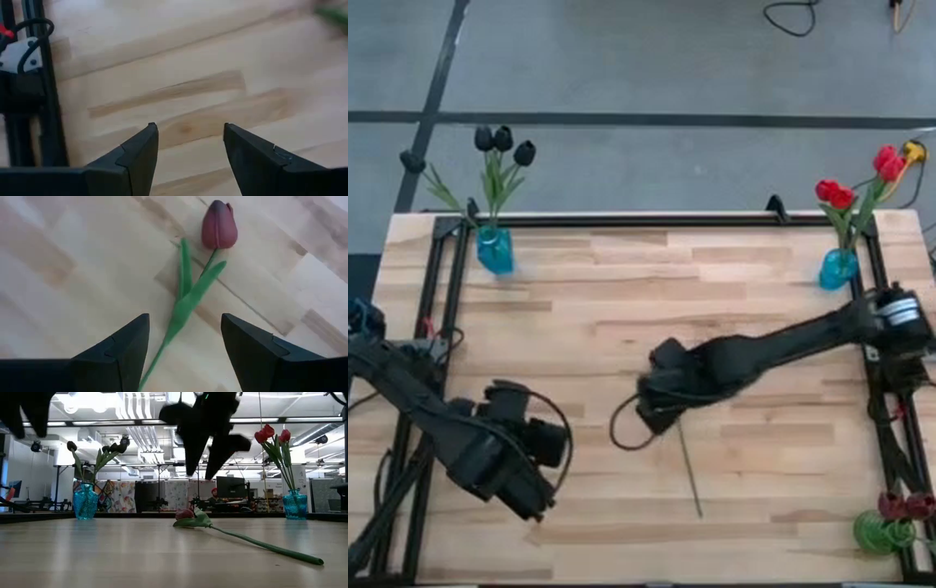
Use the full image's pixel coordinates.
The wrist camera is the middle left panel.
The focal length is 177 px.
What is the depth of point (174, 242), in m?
0.202
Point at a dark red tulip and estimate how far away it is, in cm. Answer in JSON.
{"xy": [218, 226], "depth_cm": 16.9}
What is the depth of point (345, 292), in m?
0.193
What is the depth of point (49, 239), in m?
0.210
